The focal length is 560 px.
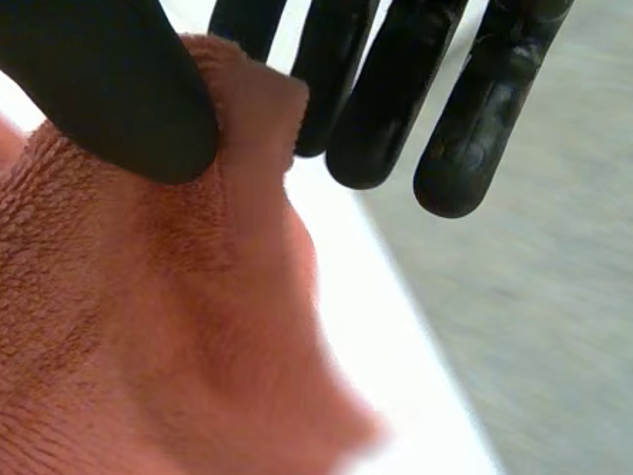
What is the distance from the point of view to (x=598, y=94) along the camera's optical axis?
0.681 meters

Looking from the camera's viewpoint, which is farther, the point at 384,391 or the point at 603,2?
the point at 603,2

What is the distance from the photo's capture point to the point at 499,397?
0.621 metres

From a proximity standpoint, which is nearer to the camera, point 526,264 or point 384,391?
point 384,391

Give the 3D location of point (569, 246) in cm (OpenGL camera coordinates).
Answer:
(27.7, -0.9, -63.7)

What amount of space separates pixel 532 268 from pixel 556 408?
149mm

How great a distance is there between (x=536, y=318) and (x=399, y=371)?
0.181m

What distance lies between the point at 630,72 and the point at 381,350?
44.7 centimetres

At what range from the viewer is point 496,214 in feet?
2.292

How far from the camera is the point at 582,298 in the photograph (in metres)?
0.610

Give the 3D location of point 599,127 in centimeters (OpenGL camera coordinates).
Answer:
(32.8, 12.8, -66.5)

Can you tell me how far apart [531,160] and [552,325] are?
0.205 m

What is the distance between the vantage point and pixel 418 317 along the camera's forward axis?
2.281ft

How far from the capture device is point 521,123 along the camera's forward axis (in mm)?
726

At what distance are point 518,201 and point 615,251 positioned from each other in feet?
0.399

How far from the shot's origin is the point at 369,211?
80.9cm

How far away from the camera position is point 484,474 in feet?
1.820

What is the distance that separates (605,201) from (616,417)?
224mm

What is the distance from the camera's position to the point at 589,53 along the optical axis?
708mm

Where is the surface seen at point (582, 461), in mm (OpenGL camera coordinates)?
(249, -210, -559)
